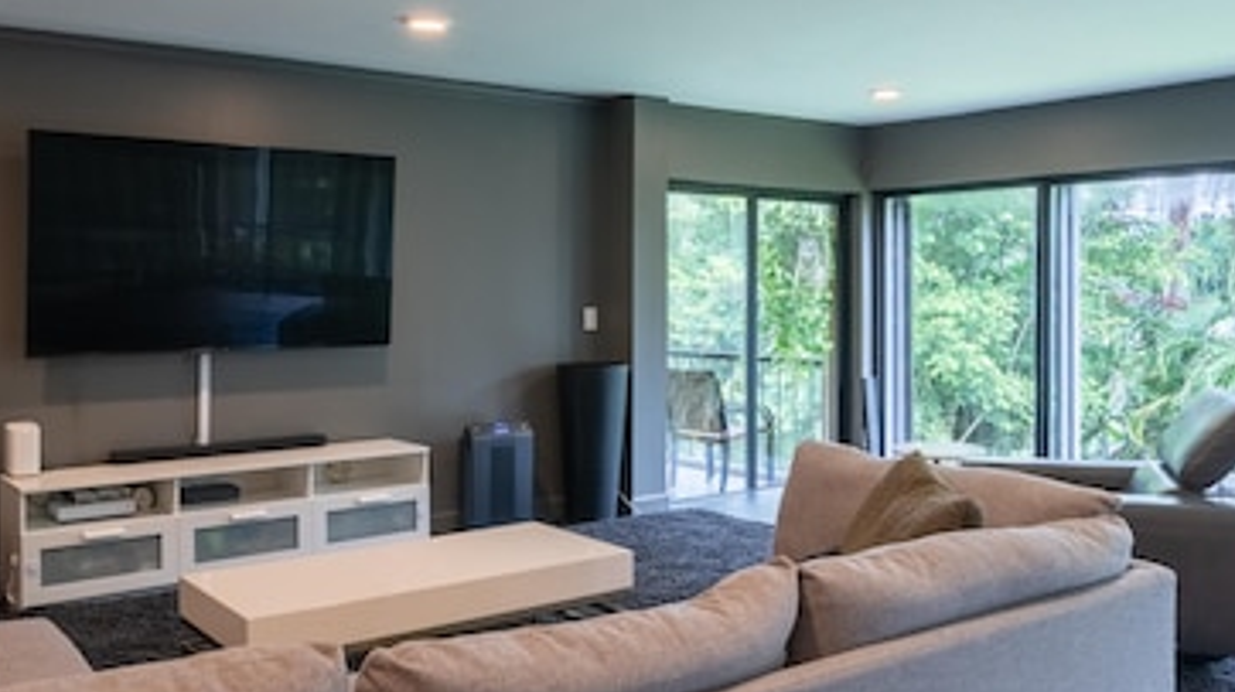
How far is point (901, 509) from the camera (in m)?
2.873
